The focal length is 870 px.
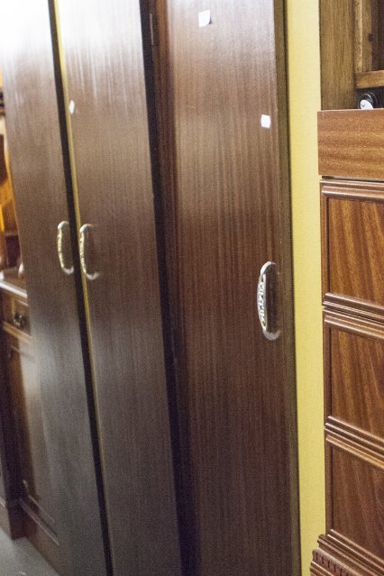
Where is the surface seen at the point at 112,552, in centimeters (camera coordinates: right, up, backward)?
(-22, -72, -237)

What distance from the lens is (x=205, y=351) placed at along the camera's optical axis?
176cm

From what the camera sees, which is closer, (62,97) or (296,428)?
(296,428)

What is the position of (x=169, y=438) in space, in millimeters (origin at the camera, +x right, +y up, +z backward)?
(-48, -332, -1912)

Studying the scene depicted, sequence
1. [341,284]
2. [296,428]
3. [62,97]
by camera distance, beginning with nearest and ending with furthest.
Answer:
1. [341,284]
2. [296,428]
3. [62,97]

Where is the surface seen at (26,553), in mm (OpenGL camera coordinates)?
(-595, -959, -3138)

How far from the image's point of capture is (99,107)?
2040 millimetres

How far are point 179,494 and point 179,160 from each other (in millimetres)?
720

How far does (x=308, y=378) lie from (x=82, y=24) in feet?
3.42

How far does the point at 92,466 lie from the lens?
2.40m

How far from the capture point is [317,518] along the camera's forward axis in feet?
4.87

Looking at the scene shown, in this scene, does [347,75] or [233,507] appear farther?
[233,507]

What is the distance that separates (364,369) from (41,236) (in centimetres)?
148

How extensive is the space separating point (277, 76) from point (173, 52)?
0.38m

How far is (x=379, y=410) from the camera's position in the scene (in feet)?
3.91

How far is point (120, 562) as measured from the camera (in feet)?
7.55

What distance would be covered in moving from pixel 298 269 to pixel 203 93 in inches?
16.0

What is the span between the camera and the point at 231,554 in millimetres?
1770

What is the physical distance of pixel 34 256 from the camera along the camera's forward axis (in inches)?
102

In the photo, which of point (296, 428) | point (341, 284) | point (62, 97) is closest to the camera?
point (341, 284)

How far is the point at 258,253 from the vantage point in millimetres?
1538

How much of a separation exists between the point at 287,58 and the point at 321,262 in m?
0.33
